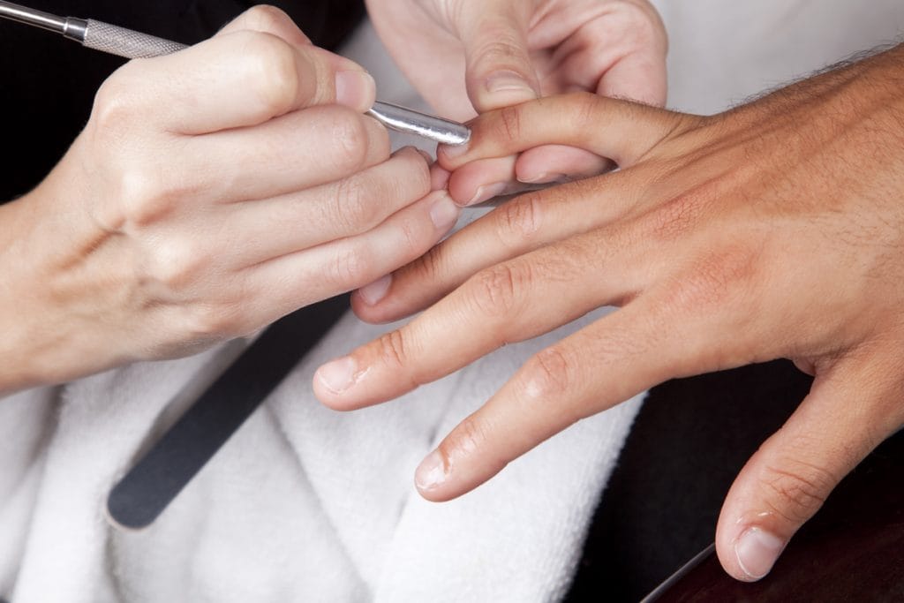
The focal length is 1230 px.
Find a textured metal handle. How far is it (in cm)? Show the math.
Location: (126, 41)
Edges: (85, 33), (184, 47)
Size in pixels = √((184 − 85)² + (47 − 33)²) = 100 px
Real size ≈ 2.7 cm
Depth = focal length × real size / size in pixels = 1230 × 2.7 / 100 = 33.2 cm
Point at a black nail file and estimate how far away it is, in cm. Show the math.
Location: (219, 415)
Edges: (114, 520), (340, 296)
Size in pixels = √((340 − 114)² + (520 − 296)²) = 318 px
Real size ≈ 10.2 cm
Depth = focal length × real size / size in pixels = 1230 × 10.2 / 318 = 39.5 cm
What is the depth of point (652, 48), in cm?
42.3
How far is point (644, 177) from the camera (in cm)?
37.7
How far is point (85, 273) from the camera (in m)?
0.35
